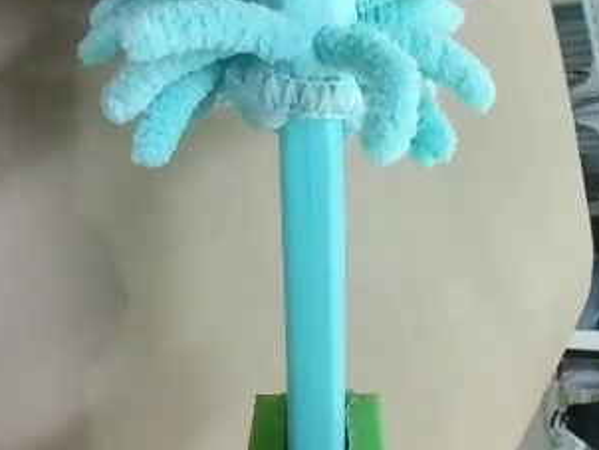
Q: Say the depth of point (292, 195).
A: 11.1 cm.
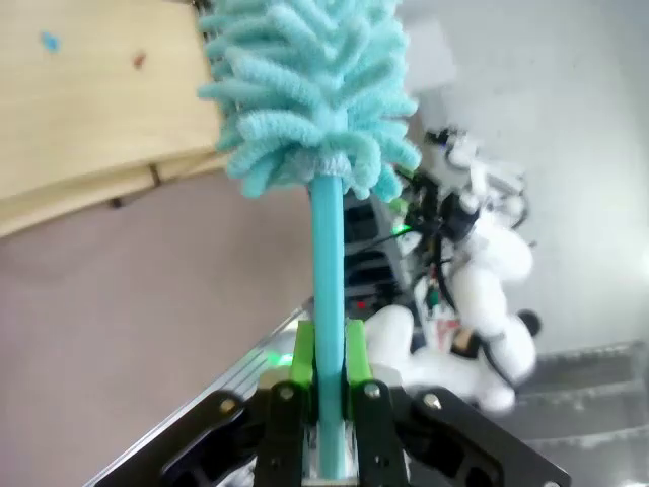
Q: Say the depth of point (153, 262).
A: 64.5 cm.
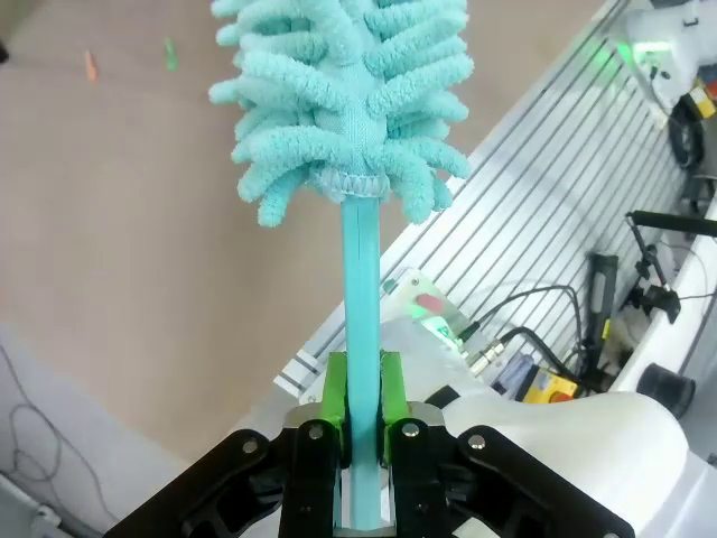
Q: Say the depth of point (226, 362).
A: 34.8 cm.
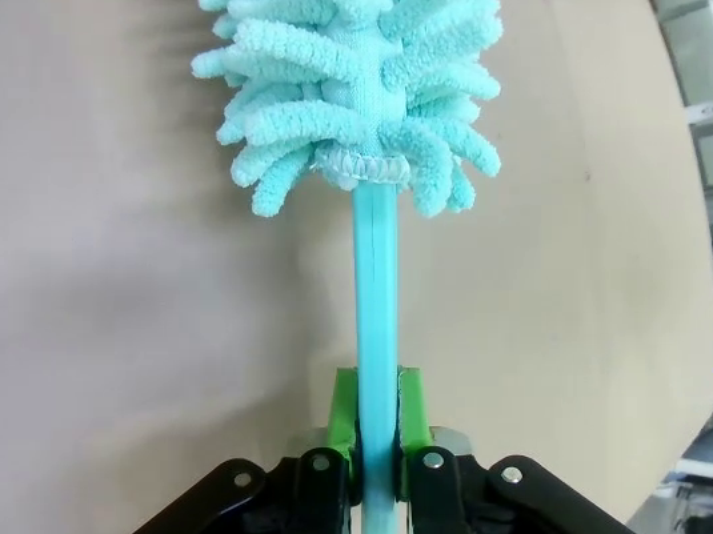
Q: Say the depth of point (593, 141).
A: 27.4 cm.
